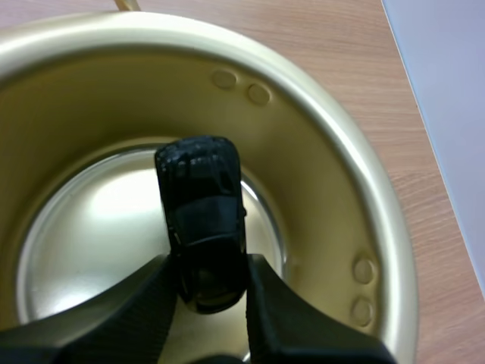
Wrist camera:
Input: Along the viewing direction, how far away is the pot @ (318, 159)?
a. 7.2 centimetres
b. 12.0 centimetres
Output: b
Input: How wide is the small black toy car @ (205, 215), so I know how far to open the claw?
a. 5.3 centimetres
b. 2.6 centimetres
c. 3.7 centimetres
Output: b
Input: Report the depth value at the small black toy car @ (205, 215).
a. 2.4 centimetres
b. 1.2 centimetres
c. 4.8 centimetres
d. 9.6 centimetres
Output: d
